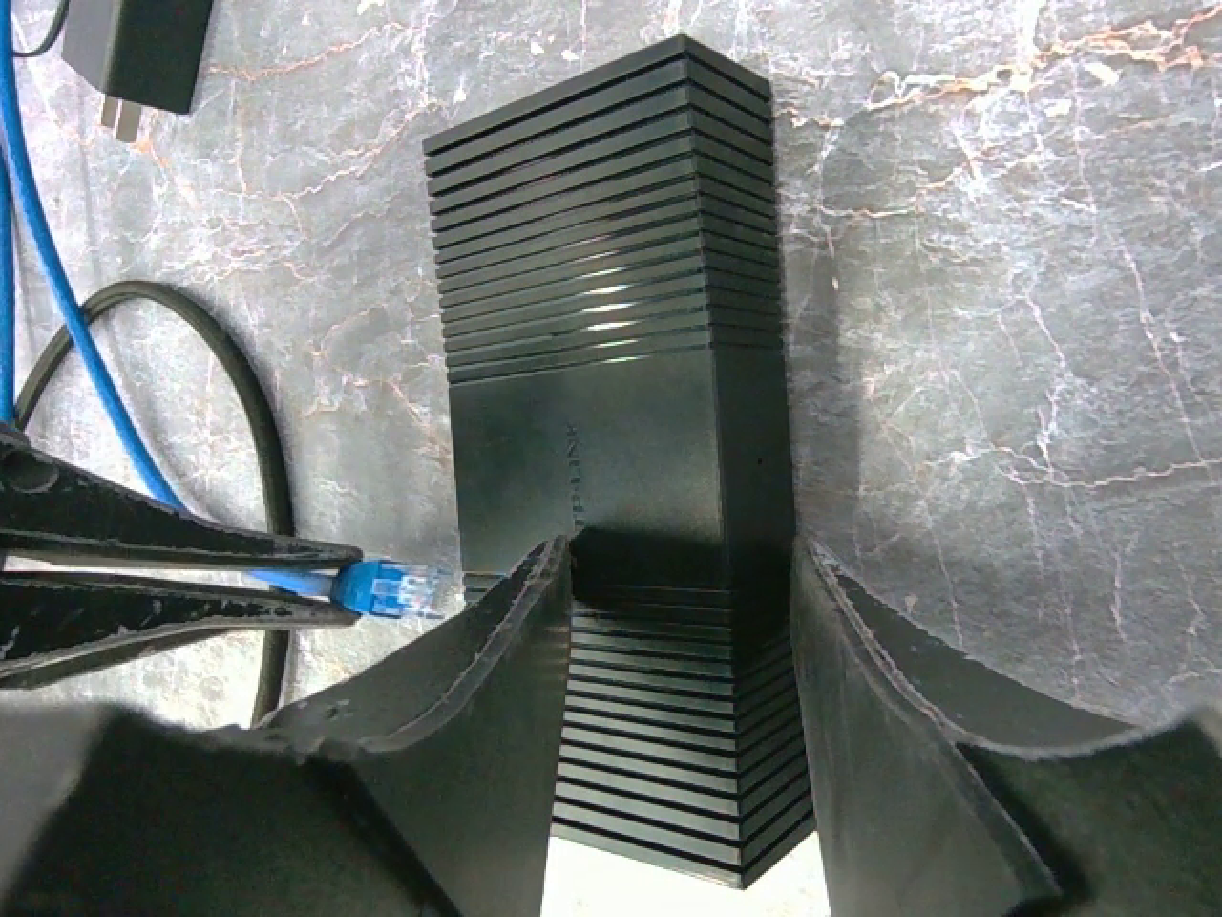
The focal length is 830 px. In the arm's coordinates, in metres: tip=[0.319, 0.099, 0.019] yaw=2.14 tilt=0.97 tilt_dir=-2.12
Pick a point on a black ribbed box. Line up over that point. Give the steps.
Black ribbed box: at (602, 186)
Where the gripper would land: (684, 556)
Offset right in the picture ≈ -0.009 m
Offset up in the picture ≈ 0.065 m
Picture right, in the arm's axes = (cos(yaw), sin(yaw)) = (cos(2.14), sin(2.14)) = (-0.539, 0.842)
Picture up, in the arm's axes = (-sin(yaw), cos(yaw)) = (-0.842, -0.539)
Move = offset right × picture right + offset up × picture up = -0.009 × (-0.539, 0.842) + 0.065 × (-0.842, -0.539) = (-0.050, -0.043) m
New position = tip + move = (0.319, 0.099) + (-0.050, -0.043) = (0.269, 0.056) m
Distance to move = √((-0.050)² + (-0.043)²) = 0.066 m
Already lined up (within 0.02 m)? 0.066 ≥ 0.02, so no
